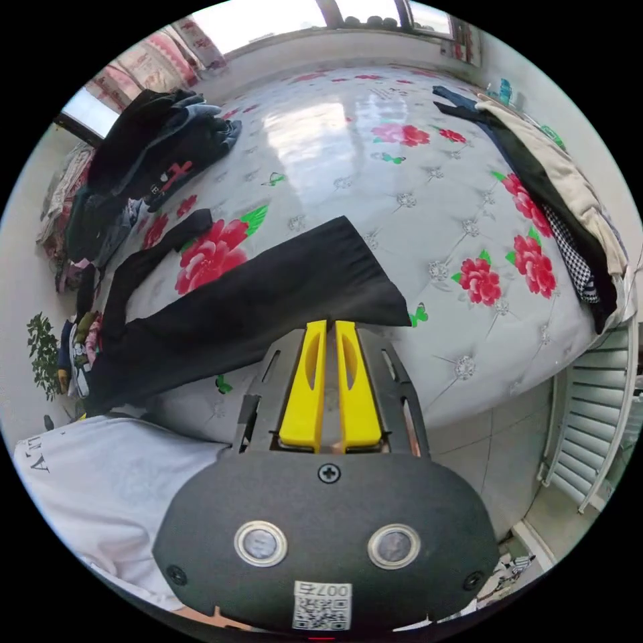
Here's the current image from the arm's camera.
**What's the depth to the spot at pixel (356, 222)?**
11.7 inches

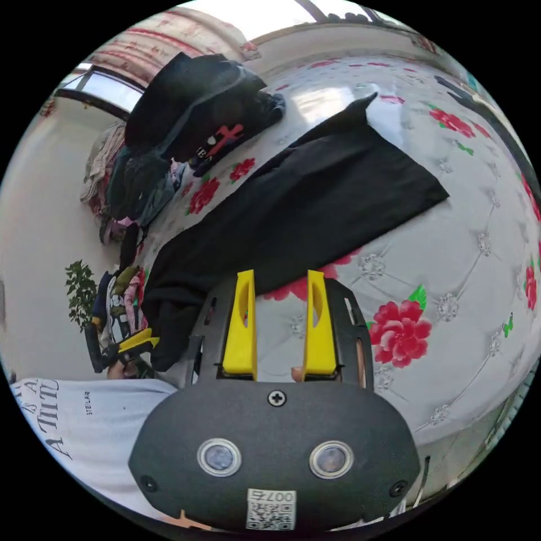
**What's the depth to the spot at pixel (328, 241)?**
8.0 inches

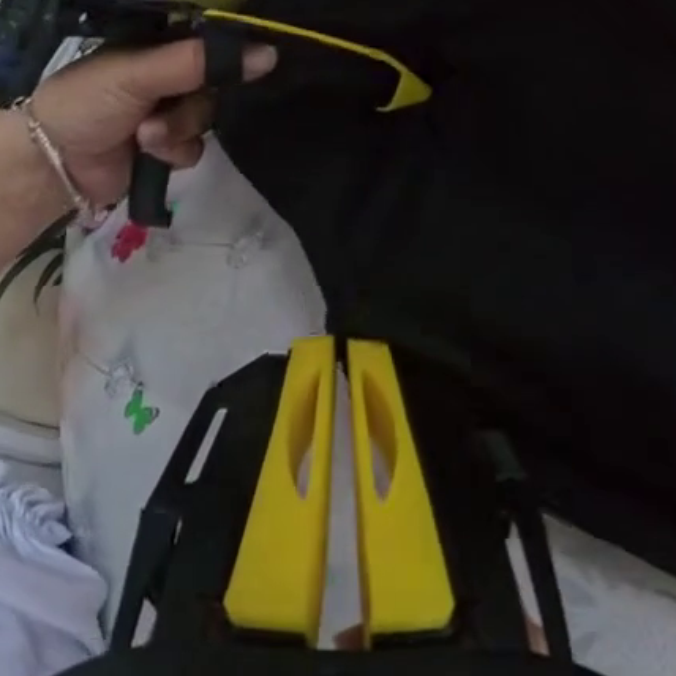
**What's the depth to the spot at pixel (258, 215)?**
12.0 inches

